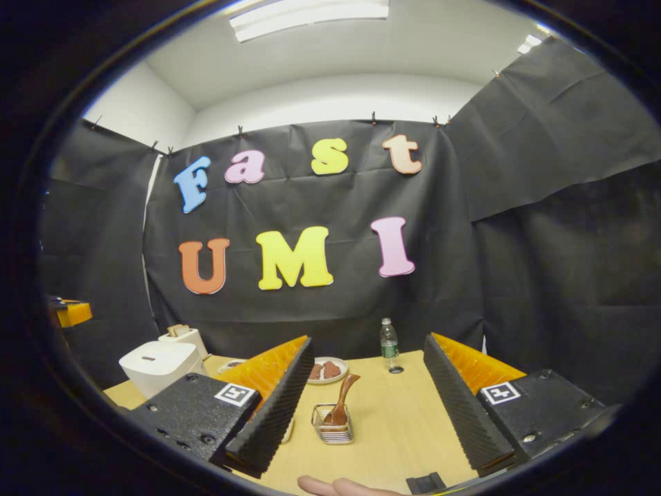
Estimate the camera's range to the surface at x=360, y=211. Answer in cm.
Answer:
around 105.5 cm
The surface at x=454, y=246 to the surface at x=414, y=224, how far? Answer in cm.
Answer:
around 24.1 cm
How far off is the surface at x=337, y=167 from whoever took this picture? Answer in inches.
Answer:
around 43.9 in
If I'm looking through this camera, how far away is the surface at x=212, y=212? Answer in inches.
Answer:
around 40.4 in
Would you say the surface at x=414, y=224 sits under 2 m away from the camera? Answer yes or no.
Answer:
yes
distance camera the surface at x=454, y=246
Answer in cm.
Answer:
around 95.8 cm
